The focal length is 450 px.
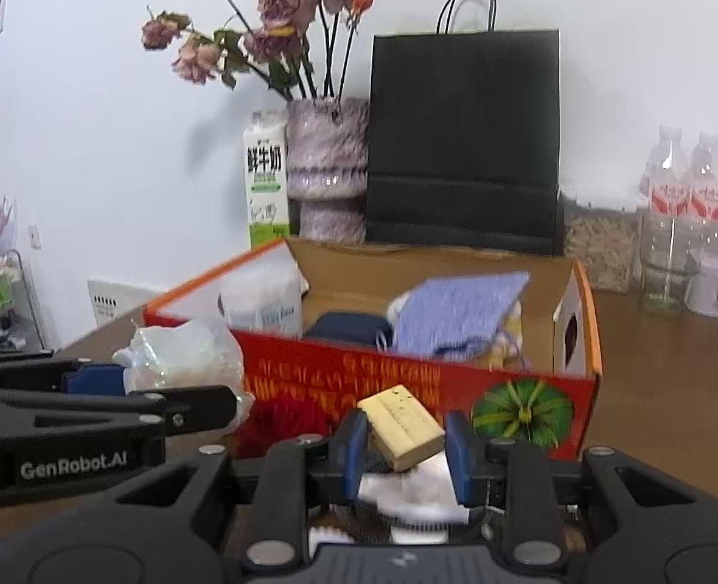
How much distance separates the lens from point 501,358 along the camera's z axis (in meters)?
0.30

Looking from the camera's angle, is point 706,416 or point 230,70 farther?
point 230,70

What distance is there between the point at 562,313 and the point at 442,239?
0.738 feet

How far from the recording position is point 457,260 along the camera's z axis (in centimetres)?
45.2

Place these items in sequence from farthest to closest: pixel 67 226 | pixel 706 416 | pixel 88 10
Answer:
1. pixel 67 226
2. pixel 88 10
3. pixel 706 416

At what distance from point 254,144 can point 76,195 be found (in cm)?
80.2

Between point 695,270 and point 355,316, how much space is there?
404 millimetres

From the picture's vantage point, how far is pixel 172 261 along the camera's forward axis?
1.01 metres

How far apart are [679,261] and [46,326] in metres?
1.95

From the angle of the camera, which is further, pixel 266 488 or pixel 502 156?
pixel 502 156

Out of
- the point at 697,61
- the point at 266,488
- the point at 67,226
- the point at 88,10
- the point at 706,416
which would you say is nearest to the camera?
the point at 266,488

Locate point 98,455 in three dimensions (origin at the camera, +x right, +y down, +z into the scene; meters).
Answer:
(-0.068, 0.040, 0.096)

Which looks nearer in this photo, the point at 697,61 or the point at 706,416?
the point at 706,416

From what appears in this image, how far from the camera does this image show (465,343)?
0.29 meters

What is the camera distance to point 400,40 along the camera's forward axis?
535mm

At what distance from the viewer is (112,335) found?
0.47 metres

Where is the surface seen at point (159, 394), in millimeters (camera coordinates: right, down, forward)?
(-73, 36, 151)

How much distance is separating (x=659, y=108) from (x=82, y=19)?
4.500ft

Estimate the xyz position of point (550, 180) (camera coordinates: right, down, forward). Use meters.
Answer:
(0.227, -0.136, 0.497)

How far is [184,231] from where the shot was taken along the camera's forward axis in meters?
0.96

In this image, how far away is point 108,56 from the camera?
910 mm

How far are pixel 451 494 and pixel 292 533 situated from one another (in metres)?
0.18

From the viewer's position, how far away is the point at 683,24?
430mm
